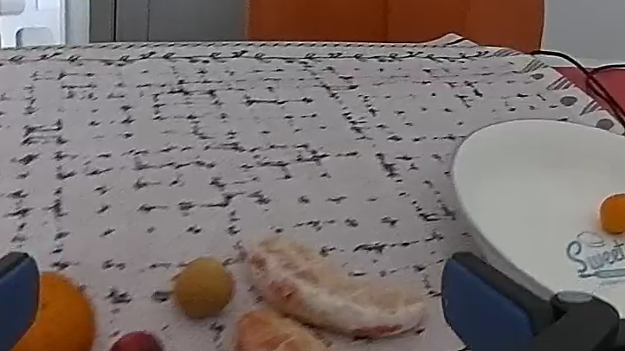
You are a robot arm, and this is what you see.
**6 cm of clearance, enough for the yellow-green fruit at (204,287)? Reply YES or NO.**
YES

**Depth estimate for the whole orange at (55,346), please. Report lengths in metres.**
0.223 m

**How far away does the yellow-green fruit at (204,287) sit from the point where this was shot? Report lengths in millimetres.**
270 mm

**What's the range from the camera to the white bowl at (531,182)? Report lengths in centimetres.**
37.3 cm

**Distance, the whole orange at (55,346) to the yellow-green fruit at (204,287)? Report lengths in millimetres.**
72 mm

